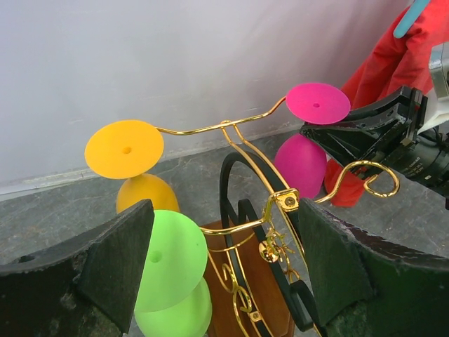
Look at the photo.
Would cropping away the right half of the photo leave the part of the red cloth located at (396, 63) in it?
A) yes
B) no
B) no
Want the round pink disc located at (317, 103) farther from the image centre? Push it from which side, right or left?
A) right
B) left
B) left
If the picture stays fixed, which way must the frame move to put the round pink disc in the centre, right or left?
A) right
B) left
A) right
